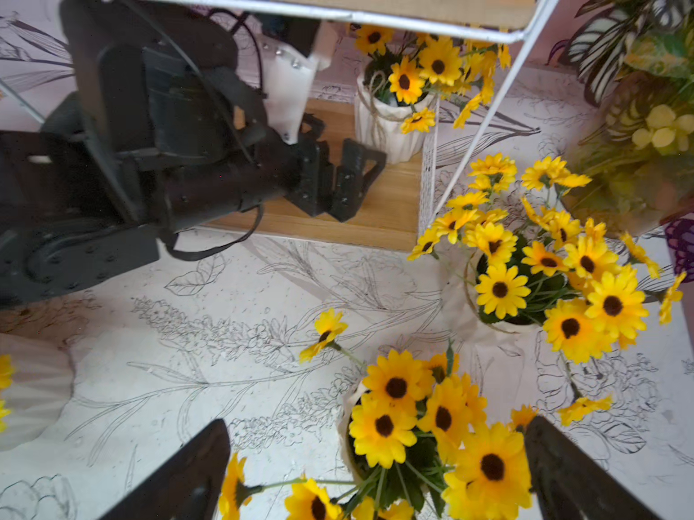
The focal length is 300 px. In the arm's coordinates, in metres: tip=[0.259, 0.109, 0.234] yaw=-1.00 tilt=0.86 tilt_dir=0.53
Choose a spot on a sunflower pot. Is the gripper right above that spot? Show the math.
Sunflower pot: at (401, 429)
Going straight down, the gripper lands at: (371, 420)
Offset right in the image ≈ 0.018 m
Offset up in the image ≈ -0.004 m
Image right, in the arm's axes = (cos(yaw), sin(yaw)) = (cos(-1.00), sin(-1.00)) = (0.540, -0.841)
Image up, in the arm's axes = (-sin(yaw), cos(yaw)) = (0.841, 0.540)
Move = offset right · image right + offset up · image up = 0.018 · (0.540, -0.841) + (-0.004) · (0.841, 0.540) = (0.006, -0.017) m
Goal = tip + move = (0.259, 0.109) + (0.006, -0.017) = (0.265, 0.092) m
Length of the move = √(0.006² + (-0.017)²) = 0.018 m
Lined up (within 0.02 m)? 0.018 < 0.02, so yes
